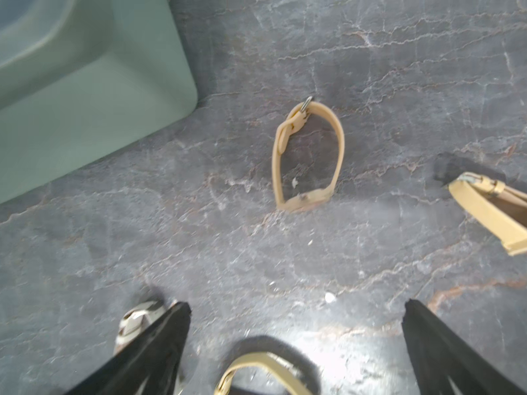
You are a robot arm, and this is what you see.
Camera frame vertical offset sign from the tool axis for the beige strap at (260,370) = down
the beige strap at (260,370) lateral offset from jaws = 1 in to the left
the beige strap at (260,370) distance to camera = 7 in
